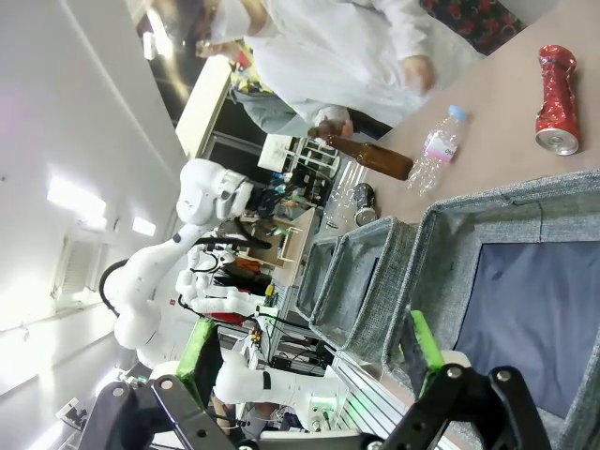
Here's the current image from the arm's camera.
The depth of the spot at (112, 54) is 2.2 metres.
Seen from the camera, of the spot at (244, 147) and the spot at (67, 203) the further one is the spot at (244, 147).
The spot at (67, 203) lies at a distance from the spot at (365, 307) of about 2.6 metres.
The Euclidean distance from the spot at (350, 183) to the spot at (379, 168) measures 0.5 metres.
